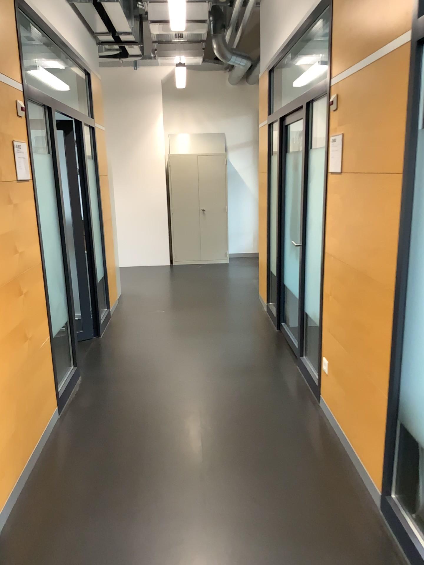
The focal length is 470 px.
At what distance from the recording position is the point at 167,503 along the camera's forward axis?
91.7 inches

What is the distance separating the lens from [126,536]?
83.7 inches

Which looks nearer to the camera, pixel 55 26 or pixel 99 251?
pixel 55 26

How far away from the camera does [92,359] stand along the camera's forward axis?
162 inches

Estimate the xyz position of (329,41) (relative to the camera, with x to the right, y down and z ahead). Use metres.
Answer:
(0.70, -1.40, 2.81)

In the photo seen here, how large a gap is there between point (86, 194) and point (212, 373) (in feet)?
6.62

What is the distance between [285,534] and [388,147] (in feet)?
5.78

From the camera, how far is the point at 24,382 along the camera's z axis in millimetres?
2529

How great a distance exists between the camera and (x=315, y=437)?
287 cm

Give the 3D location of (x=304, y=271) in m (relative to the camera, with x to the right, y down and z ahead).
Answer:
(0.73, -0.04, 3.69)

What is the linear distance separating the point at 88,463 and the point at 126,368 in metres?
1.29

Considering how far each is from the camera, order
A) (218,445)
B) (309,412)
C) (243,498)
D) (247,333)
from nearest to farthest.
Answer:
(243,498) → (218,445) → (309,412) → (247,333)

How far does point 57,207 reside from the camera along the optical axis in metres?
3.62

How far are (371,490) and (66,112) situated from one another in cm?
339

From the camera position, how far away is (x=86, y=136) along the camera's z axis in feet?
14.3

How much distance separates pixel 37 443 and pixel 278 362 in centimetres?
204

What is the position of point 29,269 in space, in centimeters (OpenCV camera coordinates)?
(-100, -4, 259)

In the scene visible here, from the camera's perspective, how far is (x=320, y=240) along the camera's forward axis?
3.15m

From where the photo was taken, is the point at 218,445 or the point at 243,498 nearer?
the point at 243,498

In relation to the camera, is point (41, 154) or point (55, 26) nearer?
point (41, 154)

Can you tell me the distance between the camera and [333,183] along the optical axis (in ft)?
9.23

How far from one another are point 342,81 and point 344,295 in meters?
1.18

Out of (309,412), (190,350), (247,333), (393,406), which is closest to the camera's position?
(393,406)
